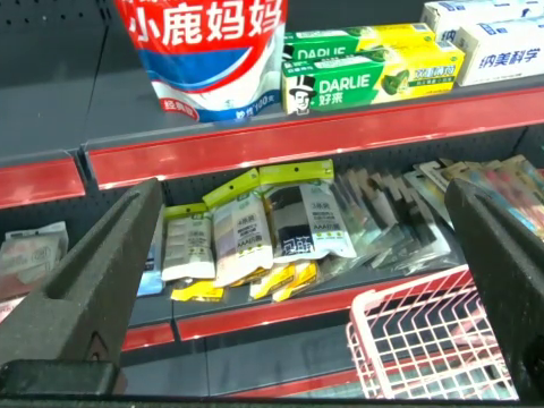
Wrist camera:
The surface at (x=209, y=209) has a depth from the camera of 0.770 meters.
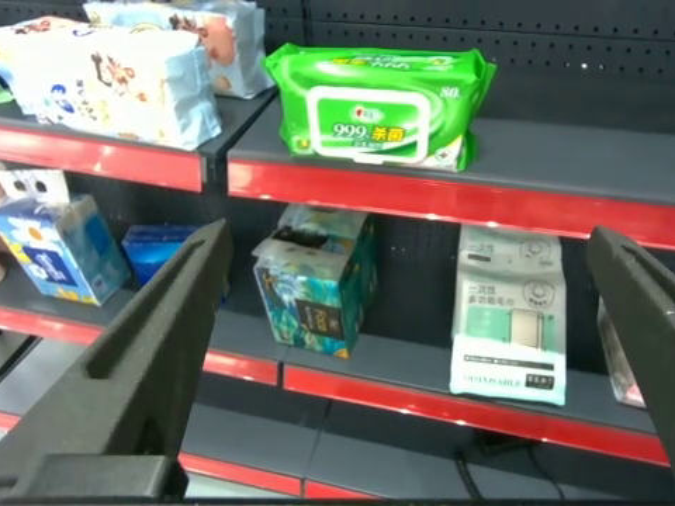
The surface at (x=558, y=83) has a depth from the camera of 0.594 meters.
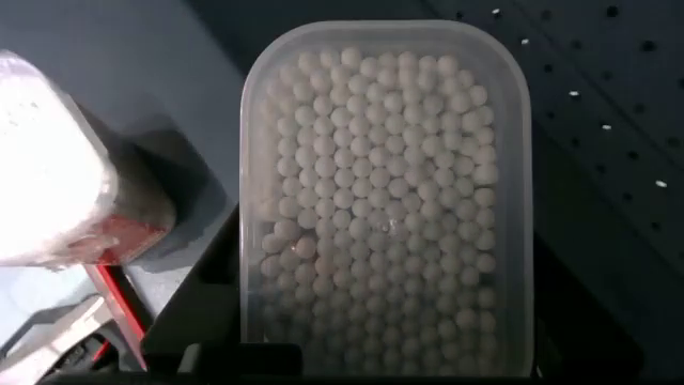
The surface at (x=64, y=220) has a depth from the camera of 0.143 meters.
